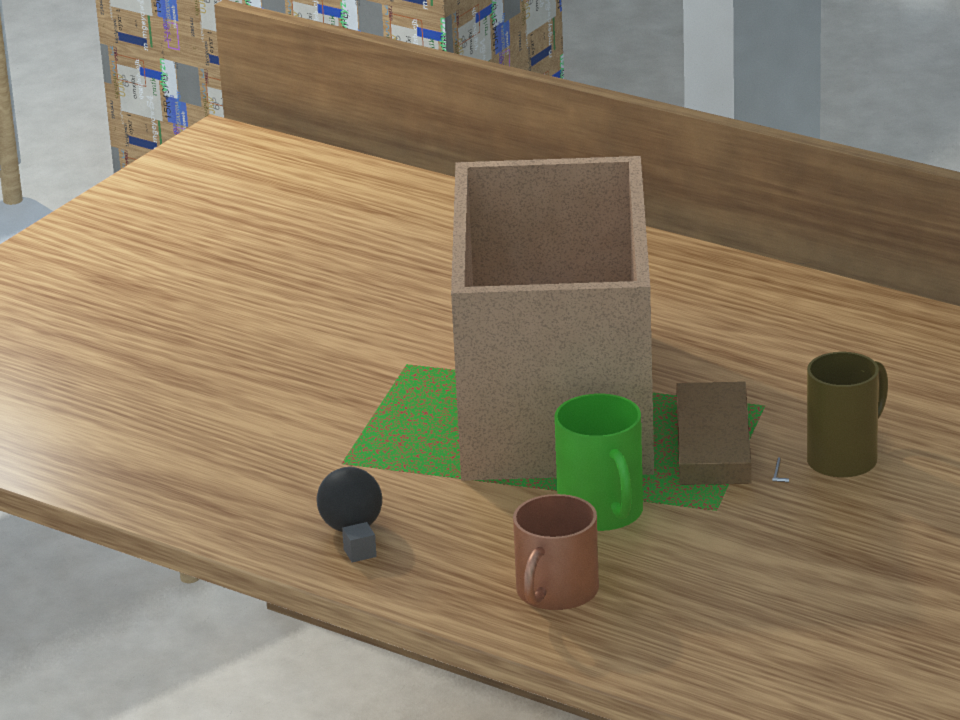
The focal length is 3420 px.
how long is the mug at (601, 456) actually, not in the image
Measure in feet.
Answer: 0.5 feet
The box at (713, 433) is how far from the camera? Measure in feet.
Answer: 11.7 feet
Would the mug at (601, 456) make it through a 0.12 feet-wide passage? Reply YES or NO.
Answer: NO
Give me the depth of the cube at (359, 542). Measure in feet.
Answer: 11.2 feet
